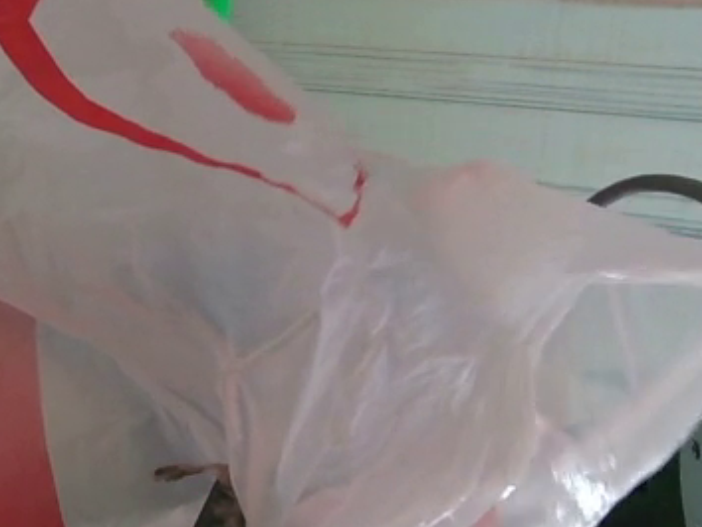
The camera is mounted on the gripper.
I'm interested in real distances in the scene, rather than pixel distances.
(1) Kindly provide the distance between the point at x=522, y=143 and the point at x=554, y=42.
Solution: 10.1 centimeters
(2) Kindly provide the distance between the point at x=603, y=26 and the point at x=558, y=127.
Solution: 10.3 centimeters
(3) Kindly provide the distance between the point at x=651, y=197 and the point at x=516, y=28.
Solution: 20.7 centimeters
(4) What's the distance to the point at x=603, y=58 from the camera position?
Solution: 77.0 centimeters
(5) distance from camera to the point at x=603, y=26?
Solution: 76.7 centimeters
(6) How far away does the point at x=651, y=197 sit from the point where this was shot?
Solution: 77.8 centimeters
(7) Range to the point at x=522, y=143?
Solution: 79.3 centimeters
